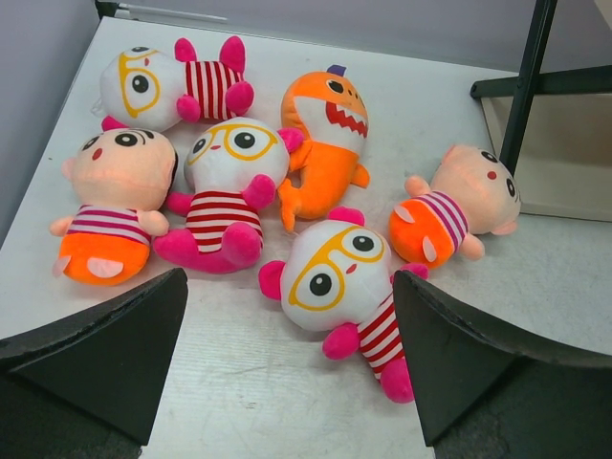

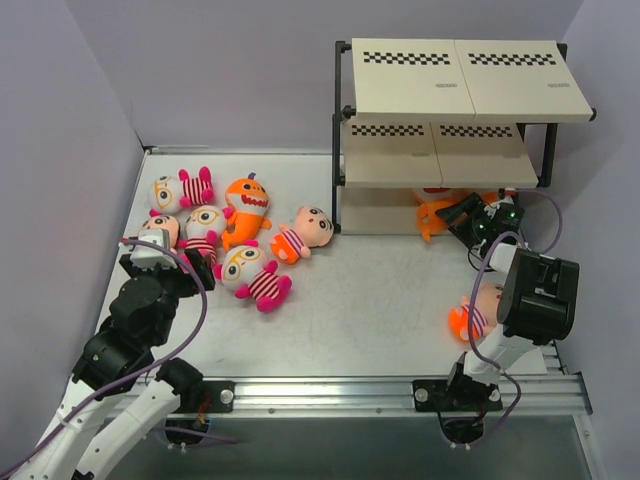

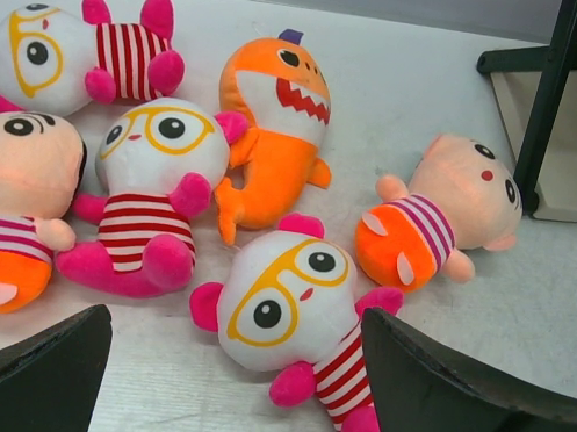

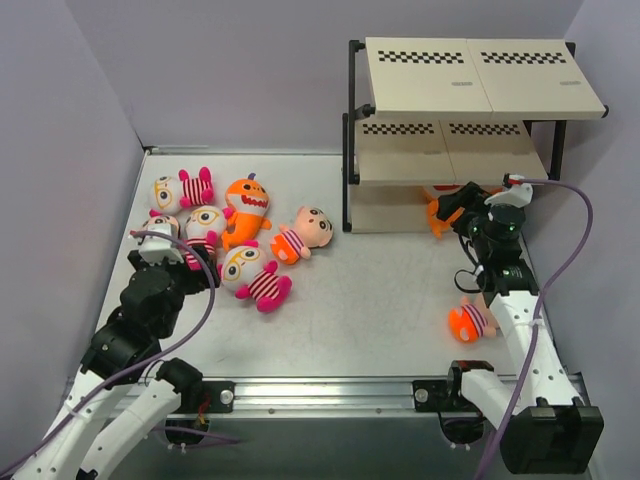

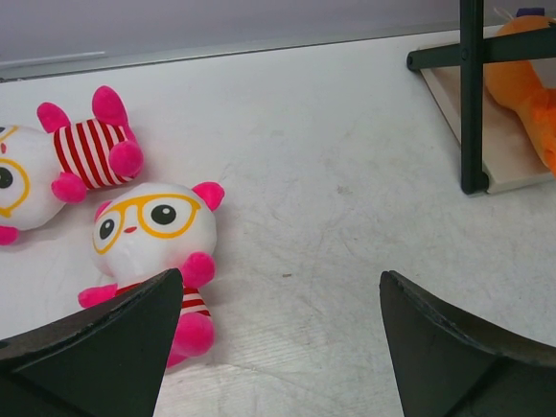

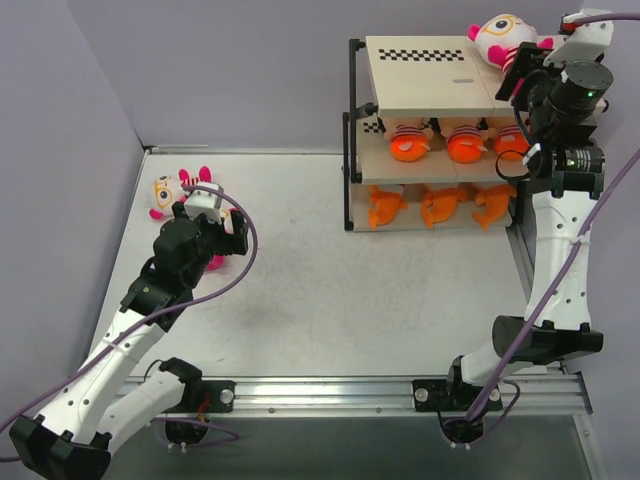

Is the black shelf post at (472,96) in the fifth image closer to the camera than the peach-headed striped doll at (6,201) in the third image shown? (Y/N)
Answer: N
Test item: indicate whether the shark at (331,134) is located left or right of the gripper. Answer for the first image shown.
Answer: Right
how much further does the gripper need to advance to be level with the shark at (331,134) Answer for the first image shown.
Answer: 294 millimetres
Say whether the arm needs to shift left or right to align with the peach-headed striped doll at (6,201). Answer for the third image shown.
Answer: Left
